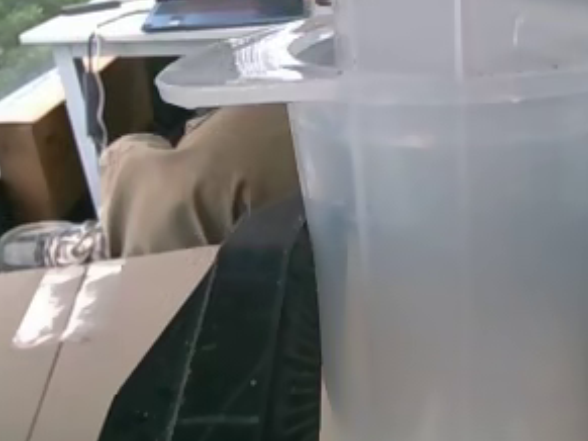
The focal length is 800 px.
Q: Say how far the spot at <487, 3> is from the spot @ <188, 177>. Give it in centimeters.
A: 69.9 cm
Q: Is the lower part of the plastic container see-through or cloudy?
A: Cloudy and translucent.
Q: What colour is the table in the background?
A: The table is white.
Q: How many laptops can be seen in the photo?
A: There is one laptop in view.
